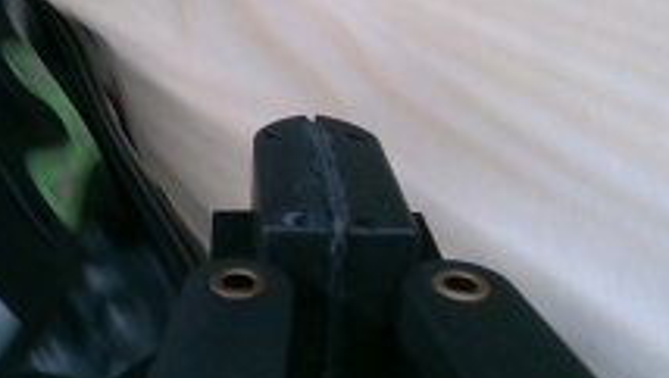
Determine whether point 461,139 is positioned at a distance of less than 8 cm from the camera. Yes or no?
no
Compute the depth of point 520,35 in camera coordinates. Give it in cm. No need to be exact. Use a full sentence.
The camera sees point 520,35 at a depth of 18 cm.
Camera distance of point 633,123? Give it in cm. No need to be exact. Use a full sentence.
From where the picture was taken, point 633,123 is about 16 cm away.
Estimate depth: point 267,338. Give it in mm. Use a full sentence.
Point 267,338 sits 63 mm from the camera.
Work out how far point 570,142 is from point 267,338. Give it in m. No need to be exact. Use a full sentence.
A string stretched from point 570,142 to point 267,338 would measure 0.12 m.
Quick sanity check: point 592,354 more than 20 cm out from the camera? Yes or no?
no
